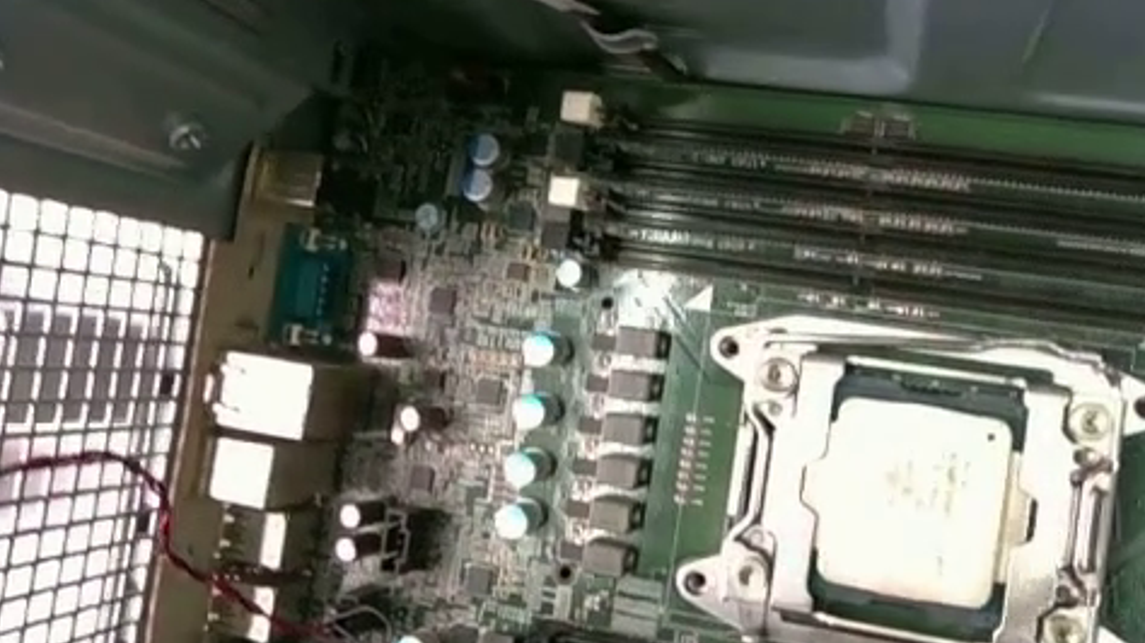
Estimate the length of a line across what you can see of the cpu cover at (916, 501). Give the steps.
True span: about 8.3 cm
Endpoints: (731, 478), (1110, 526)
Apparent span = sqrt((1110 - 731)^2 + (526 - 478)^2) = 382 px
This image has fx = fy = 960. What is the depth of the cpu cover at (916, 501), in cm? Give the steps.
Depth = focal length * true span / apparent span = 960 * 8.3 / 382 = 20.9 cm
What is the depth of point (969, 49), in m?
0.19
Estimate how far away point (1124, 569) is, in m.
0.21
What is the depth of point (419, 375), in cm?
24.2
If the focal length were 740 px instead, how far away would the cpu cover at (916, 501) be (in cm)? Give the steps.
Depth = focal length * true span / apparent span = 740 * 8.3 / 382 = 16.1 cm
